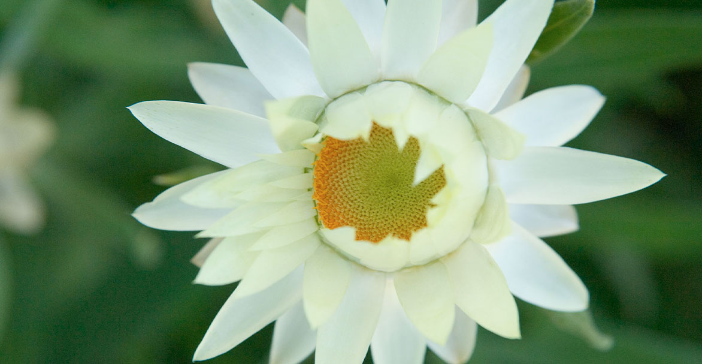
Tell me the distance from the viewpoint to the yellow floret disc at (x=374, y=186).
(A) 11.1 cm (B) 20.4 cm (C) 37.3 cm (D) 68.5 cm
-> (A)
Is the separation between the white petal at (x=571, y=176) and the camera under 6.6 cm?
(A) Yes (B) No
-> (B)
Calculate the distance from the white petal at (x=571, y=176) to the yellow floret disc at (x=374, y=186).
(A) 1.1 cm (B) 2.2 cm
-> (B)
How far back from the lens is the spot at pixel (x=429, y=64)?
(A) 21.8 cm (B) 10.5 cm
-> (B)
From the camera, how far is the spot at pixel (x=368, y=294)?
(A) 11.1 cm (B) 17.7 cm (C) 28.1 cm (D) 44.7 cm
-> (A)
